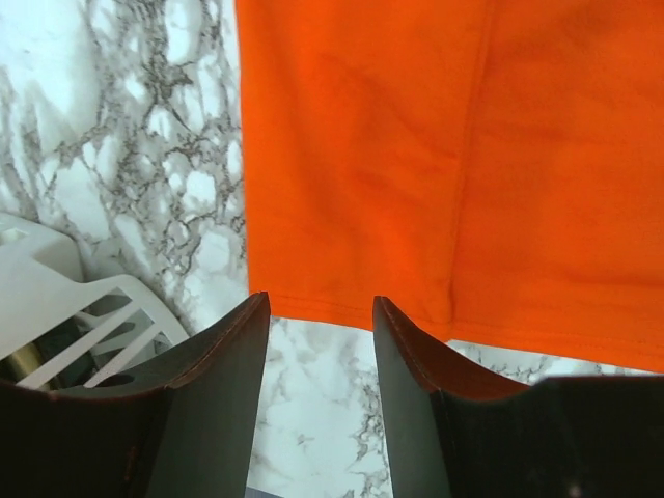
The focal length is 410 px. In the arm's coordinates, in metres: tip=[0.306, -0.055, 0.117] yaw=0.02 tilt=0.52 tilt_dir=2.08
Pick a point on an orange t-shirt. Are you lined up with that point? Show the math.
Orange t-shirt: pixel (454, 158)
Going straight down, the gripper lands at: (368, 220)
Error right in the picture ≈ 0.045 m
Error up in the picture ≈ 0.037 m
Picture right, in the arm's axes = (cos(yaw), sin(yaw)) = (cos(0.02), sin(0.02)) = (1.000, 0.020)
Picture up, in the arm's axes = (-sin(yaw), cos(yaw)) = (-0.020, 1.000)
Move = error right * picture right + error up * picture up = 0.045 * (1.000, 0.020) + 0.037 * (-0.020, 1.000) = (0.044, 0.038) m
New position = tip + move = (0.306, -0.055) + (0.044, 0.038) = (0.350, -0.017) m
Distance to move = sqrt(0.044^2 + 0.038^2) = 0.058 m
Lined up (within 0.02 m)? 0.058 >= 0.02, so no
